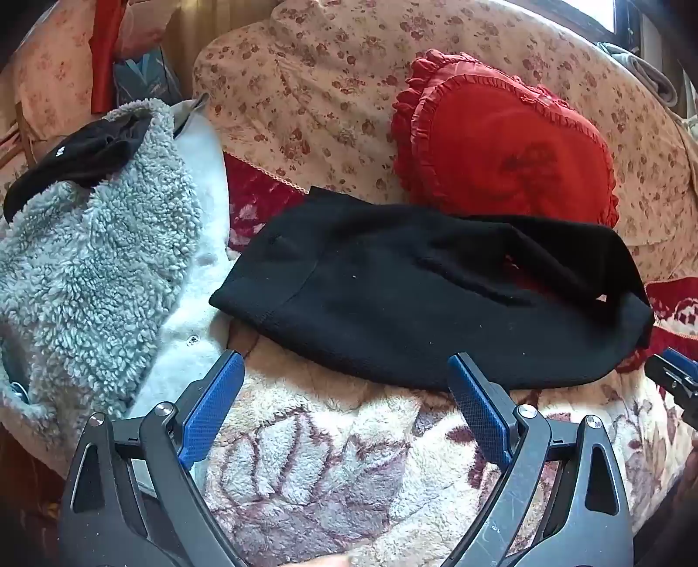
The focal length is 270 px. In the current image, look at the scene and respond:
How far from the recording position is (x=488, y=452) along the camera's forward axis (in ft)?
0.218

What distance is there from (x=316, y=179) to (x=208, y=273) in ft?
0.979

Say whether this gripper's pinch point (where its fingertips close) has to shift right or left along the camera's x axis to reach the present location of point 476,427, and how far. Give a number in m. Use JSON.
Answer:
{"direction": "right", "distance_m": 0.048}

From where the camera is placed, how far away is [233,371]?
0.104 m

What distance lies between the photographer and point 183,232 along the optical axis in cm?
23.3

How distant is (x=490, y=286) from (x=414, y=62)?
366mm

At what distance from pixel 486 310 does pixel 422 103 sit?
0.302 m

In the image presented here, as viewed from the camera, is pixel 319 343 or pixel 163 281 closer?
pixel 319 343

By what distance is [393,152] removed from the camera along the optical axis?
1.394ft

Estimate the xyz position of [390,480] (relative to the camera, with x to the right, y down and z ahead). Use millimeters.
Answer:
(29, 125, 137)

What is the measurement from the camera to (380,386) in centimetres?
18.6

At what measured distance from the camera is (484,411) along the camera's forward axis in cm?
7.6

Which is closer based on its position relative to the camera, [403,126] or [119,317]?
[119,317]

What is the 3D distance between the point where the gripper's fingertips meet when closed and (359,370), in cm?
5.4

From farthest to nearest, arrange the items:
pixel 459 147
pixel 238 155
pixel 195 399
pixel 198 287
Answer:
pixel 238 155, pixel 459 147, pixel 198 287, pixel 195 399

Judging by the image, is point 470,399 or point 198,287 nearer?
point 470,399

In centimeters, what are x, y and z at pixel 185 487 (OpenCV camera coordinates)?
(-3.7, 4.7, 4.1)

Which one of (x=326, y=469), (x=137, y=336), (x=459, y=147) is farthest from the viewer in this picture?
(x=459, y=147)

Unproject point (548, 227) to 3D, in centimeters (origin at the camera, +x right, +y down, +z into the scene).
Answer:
(24.7, -7.1, 25.4)

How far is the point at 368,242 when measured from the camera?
0.944 ft

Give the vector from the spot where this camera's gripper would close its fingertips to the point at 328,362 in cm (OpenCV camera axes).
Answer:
(-1.2, 1.9, 5.3)

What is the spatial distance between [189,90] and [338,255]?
29.51 inches

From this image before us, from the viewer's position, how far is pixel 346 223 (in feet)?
1.009

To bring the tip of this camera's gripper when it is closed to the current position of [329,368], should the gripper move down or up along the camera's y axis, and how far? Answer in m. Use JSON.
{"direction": "down", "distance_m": 0.024}

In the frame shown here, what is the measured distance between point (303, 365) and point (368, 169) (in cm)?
37.2

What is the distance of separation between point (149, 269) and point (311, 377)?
0.577ft

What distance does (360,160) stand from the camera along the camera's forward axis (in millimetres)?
443
